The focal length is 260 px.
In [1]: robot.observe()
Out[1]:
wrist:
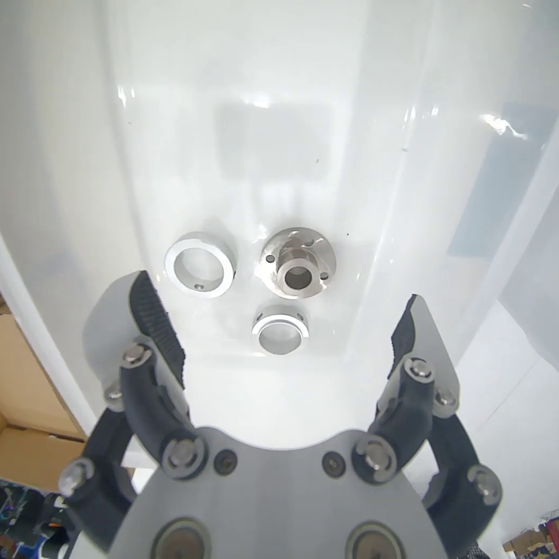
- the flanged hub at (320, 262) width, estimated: 57 millimetres.
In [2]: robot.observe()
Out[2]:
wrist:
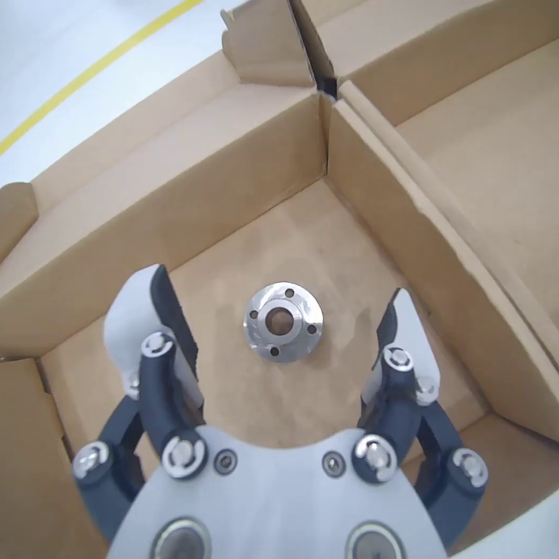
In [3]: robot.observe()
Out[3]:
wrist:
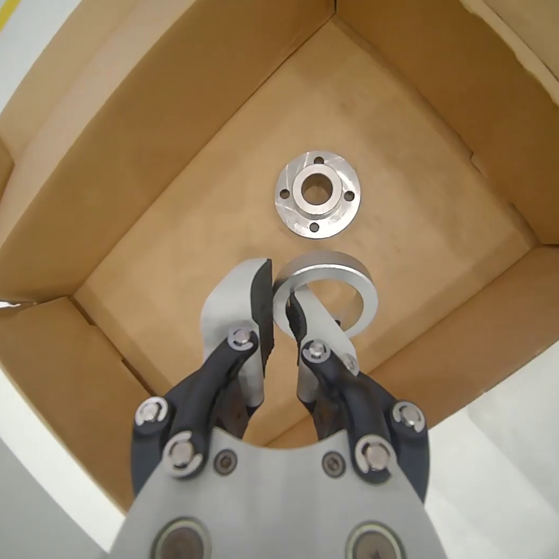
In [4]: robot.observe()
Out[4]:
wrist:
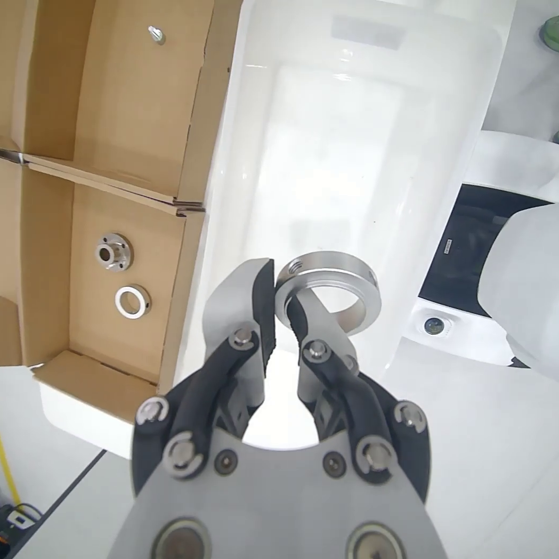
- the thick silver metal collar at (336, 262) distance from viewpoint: 117 millimetres.
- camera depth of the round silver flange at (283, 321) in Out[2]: 175 millimetres.
